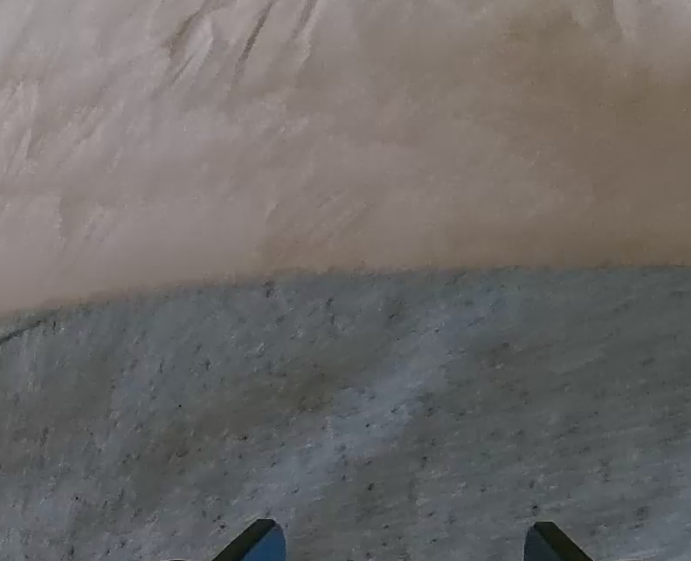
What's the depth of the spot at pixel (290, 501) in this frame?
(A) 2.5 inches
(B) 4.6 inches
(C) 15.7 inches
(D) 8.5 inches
(D) 8.5 inches
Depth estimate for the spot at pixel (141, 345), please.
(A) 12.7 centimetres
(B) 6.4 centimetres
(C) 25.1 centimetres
(C) 25.1 centimetres
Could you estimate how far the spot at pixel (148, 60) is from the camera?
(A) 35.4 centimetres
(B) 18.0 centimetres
(A) 35.4 centimetres
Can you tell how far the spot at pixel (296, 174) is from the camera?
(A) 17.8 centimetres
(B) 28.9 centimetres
(B) 28.9 centimetres
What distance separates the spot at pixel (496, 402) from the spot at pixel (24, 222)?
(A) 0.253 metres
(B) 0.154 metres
(A) 0.253 metres
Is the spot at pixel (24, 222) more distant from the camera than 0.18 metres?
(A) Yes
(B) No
(A) Yes
